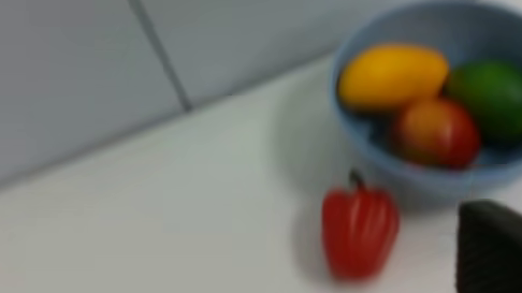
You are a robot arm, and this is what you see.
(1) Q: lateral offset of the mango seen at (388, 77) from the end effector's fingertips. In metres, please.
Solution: 0.119 m right
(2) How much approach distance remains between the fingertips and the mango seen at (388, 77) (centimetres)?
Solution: about 37.8 cm
